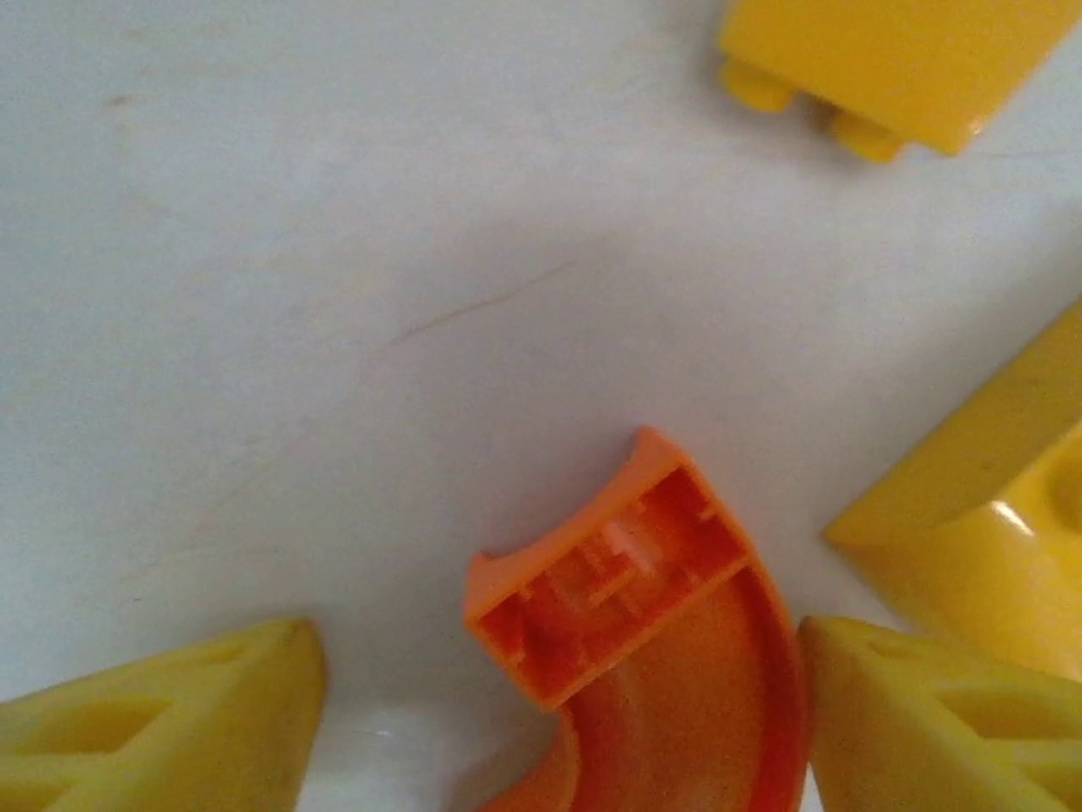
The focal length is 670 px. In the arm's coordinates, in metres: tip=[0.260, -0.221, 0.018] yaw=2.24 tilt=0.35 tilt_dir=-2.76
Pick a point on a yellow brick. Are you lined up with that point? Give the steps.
Yellow brick: pixel (888, 58)
Where the gripper would land: (553, 652)
Gap right in the picture ≈ 0.037 m
Gap up in the picture ≈ 0.074 m
Picture right, in the arm's axes = (cos(yaw), sin(yaw)) = (cos(2.24), sin(2.24)) = (-0.620, 0.784)
Picture up, in the arm's axes = (-sin(yaw), cos(yaw)) = (-0.784, -0.620)
Move = gap right · picture right + gap up · picture up = 0.037 · (-0.620, 0.784) + 0.074 · (-0.784, -0.620) = (-0.081, -0.017) m
Goal = tip + move = (0.260, -0.221) + (-0.081, -0.017) = (0.179, -0.238) m
Distance to move = √((-0.081)² + (-0.017)²) = 0.083 m
Lined up (within 0.02 m)? 0.083 ≥ 0.02, so no
